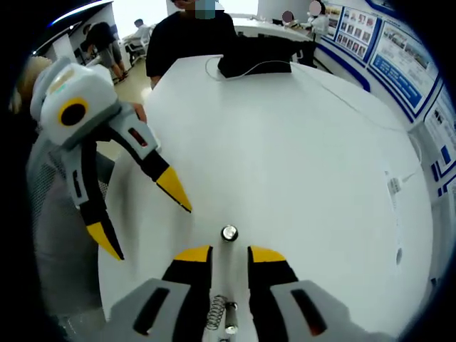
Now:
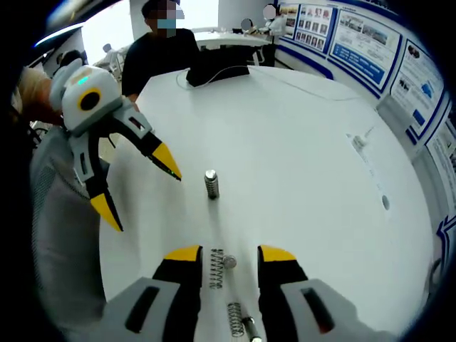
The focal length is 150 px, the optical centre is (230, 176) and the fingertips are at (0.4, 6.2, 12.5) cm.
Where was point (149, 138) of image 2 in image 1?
[154, 158]
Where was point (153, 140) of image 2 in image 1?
[158, 162]
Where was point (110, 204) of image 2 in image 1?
[108, 232]
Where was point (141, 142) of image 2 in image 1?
[143, 162]
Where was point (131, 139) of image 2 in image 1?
[132, 154]
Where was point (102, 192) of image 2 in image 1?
[98, 220]
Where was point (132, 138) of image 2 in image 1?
[133, 154]
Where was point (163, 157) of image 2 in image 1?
[170, 187]
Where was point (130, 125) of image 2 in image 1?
[129, 138]
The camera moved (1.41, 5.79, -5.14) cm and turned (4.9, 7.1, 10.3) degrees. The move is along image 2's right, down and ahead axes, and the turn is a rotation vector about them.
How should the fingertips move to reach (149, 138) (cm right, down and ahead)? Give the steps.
Match in image 1: (154, 158)
Lens distortion: too large to triangulate
Depth by eye ≈ 17.2 cm
Right of the camera ≈ -10.5 cm
Down from the camera ≈ -4.9 cm
Offset = (right, down, depth) - fingertips = (-10.5, -4.9, 17.2) - (0.4, 6.2, 12.5) = (-10.9, -11.1, 4.7) cm
Between the fingers? no
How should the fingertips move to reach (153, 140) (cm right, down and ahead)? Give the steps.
Match in image 1: (158, 162)
Lens distortion: too large to triangulate
Depth by eye ≈ 17.5 cm
Right of the camera ≈ -10.1 cm
Down from the camera ≈ -4.6 cm
Offset = (right, down, depth) - fingertips = (-10.1, -4.6, 17.5) - (0.4, 6.2, 12.5) = (-10.5, -10.8, 5.0) cm
Between the fingers? no
